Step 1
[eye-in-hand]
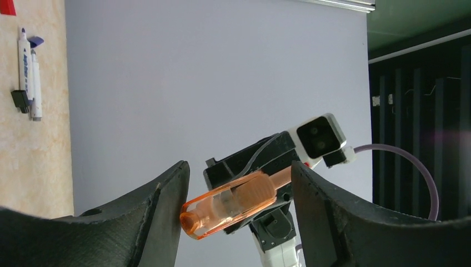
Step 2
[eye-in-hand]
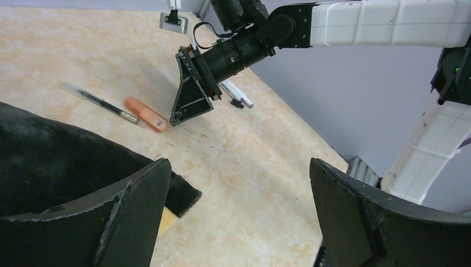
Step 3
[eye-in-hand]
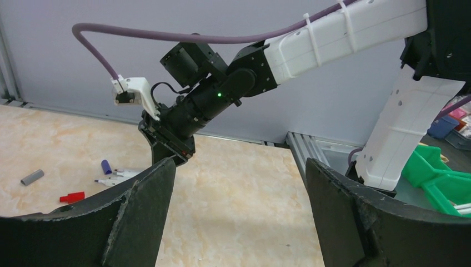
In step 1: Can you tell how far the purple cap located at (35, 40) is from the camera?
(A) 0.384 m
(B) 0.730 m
(A)
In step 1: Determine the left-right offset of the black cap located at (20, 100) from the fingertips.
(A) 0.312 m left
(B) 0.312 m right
(A)
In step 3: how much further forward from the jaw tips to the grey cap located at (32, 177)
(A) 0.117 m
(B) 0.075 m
(A)
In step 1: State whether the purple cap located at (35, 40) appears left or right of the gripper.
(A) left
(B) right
(A)
